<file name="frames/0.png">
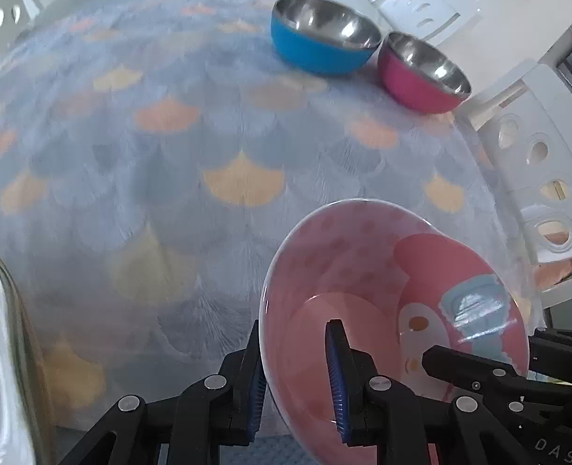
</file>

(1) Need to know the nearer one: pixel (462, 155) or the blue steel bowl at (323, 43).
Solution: the blue steel bowl at (323, 43)
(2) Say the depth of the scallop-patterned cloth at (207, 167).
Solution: 20.2 centimetres
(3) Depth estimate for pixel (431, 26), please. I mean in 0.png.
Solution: 46.9 centimetres
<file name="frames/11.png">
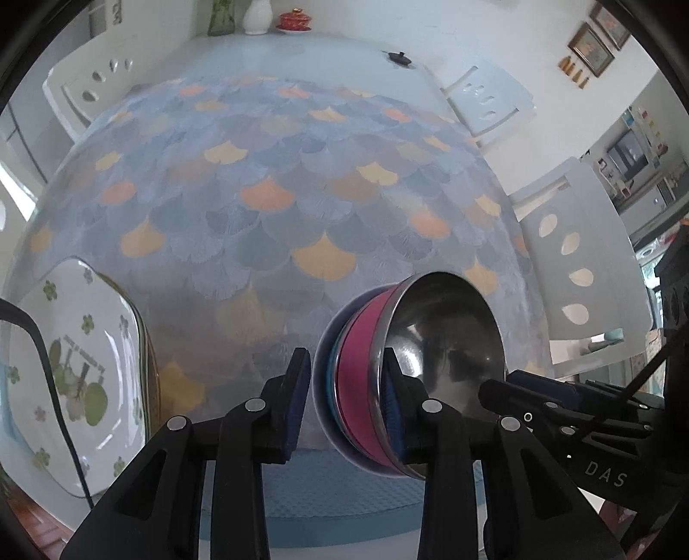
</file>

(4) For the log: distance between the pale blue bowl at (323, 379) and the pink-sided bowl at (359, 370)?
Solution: 3.5 centimetres
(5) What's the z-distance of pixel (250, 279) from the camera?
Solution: 22.4 centimetres
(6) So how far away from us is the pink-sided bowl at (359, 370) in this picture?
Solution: 12.0 centimetres
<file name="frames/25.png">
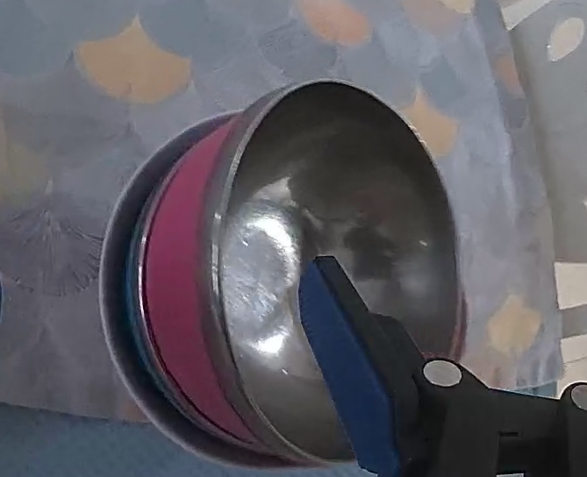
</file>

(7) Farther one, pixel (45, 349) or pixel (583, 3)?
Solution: pixel (583, 3)
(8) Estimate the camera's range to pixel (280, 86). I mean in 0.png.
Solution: 26.1 centimetres
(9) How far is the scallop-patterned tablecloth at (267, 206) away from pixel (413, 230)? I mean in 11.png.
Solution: 16.4 centimetres
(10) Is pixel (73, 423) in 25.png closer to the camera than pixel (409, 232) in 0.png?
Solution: no
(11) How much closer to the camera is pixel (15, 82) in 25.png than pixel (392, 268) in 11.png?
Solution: 4.9 centimetres
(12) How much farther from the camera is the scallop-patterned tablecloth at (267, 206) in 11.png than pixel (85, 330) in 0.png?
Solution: 12.1 centimetres
